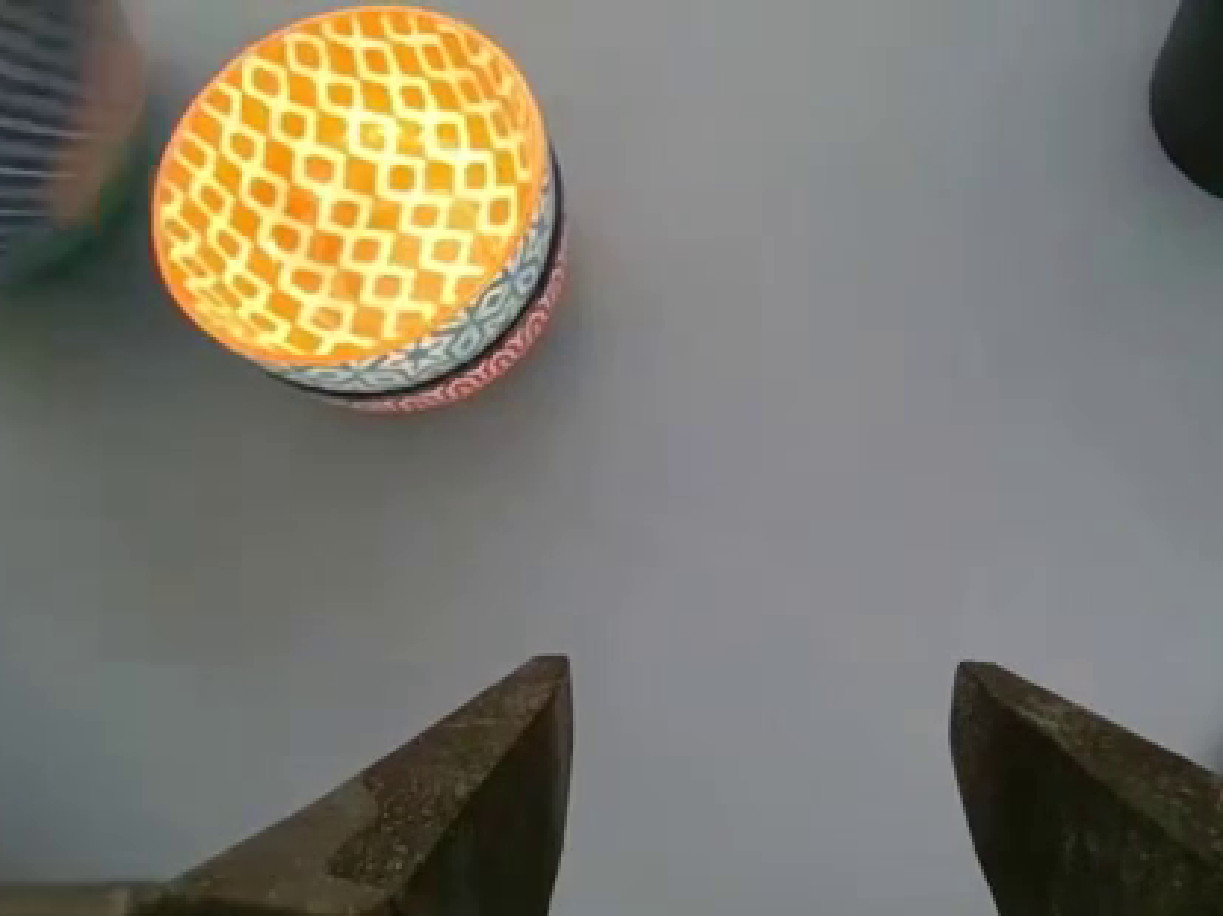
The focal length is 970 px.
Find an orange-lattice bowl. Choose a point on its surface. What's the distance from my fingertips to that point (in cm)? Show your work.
Where the fingertips would meet: pixel (773, 701), depth ≈ 10.9 cm
Orange-lattice bowl: pixel (355, 181), depth ≈ 26.7 cm
Ahead = object depth - fingertip depth = 26.7 - 10.9 = 15.8 cm
Right of the fingertips ≈ -10.1 cm
Down from the fingertips ≈ -11.8 cm
Total distance = √(ahead² + right² + down²) = √(15.8² + (-10.1)² + (-11.8)²) = 22.2 cm
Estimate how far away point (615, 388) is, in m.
0.341
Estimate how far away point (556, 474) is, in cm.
33.8
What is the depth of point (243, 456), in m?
0.342
